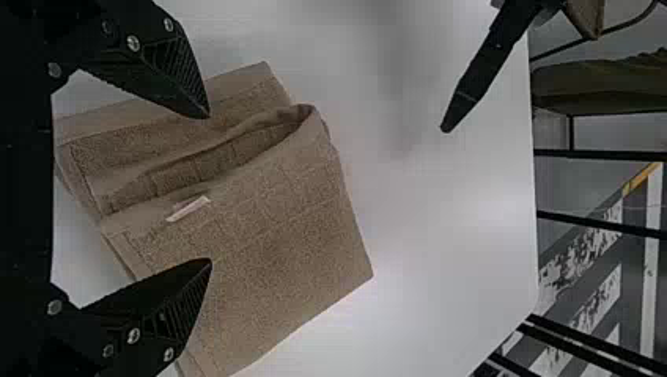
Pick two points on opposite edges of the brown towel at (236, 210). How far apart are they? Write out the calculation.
Physical size ~ 17.1 cm
Endpoints: (133, 273), (335, 150)
Apparent size = sqrt((335 - 133)**2 + (273 - 150)**2) = 237 px
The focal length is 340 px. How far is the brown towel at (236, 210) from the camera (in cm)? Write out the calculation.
Distance = focal length * physical size / apparent size = 340 * 17.1 / 237 = 24.5 cm
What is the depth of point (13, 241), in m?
0.088
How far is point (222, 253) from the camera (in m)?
0.257
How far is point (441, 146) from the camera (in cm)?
44.1
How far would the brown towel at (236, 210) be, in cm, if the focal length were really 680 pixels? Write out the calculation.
Distance = focal length * physical size / apparent size = 680 * 17.1 / 237 = 49.1 cm
